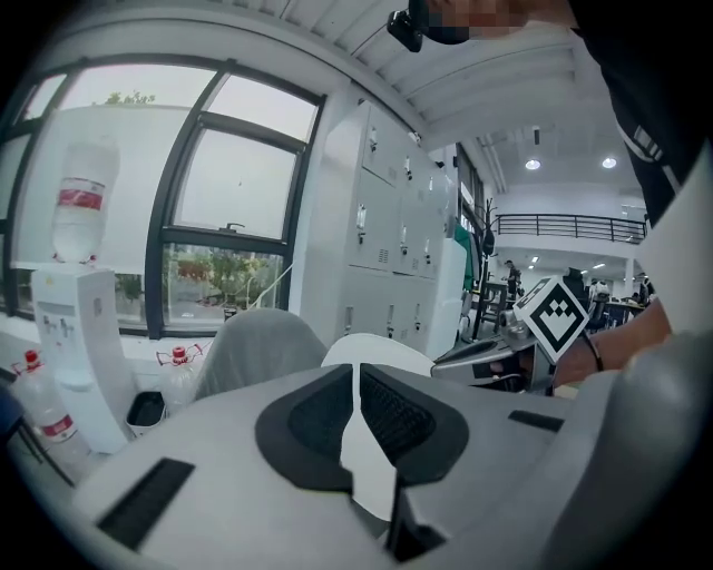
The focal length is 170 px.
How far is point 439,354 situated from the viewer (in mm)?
1421

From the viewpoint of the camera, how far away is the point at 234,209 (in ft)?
3.292

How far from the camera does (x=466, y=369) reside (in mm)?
176

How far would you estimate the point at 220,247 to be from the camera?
98.0cm

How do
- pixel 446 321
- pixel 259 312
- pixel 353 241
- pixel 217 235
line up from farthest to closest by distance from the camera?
pixel 446 321, pixel 217 235, pixel 353 241, pixel 259 312

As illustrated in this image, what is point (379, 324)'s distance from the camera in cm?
91.5

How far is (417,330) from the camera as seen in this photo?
119.9 centimetres

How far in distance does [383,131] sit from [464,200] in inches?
156.71

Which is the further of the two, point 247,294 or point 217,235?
point 247,294

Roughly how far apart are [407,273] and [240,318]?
0.893m

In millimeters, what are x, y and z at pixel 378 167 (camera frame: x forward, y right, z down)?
(765, 112, -592)

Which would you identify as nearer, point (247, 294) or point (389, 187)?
point (389, 187)

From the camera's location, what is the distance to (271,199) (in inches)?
45.34

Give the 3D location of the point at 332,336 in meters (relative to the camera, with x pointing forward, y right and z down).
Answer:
(0.740, -0.109, 0.248)

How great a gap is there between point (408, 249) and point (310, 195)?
82.4cm

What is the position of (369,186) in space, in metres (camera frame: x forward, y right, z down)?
(0.746, 0.062, -0.463)

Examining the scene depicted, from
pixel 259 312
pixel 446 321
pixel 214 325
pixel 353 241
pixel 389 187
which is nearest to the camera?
pixel 259 312

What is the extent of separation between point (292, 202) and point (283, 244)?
13.82 inches

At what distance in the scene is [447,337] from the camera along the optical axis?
1.483 metres

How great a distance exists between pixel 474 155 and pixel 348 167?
615.2 centimetres

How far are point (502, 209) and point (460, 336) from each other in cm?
690.5

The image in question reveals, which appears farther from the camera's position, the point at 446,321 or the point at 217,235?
the point at 446,321

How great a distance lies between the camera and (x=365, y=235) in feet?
2.534
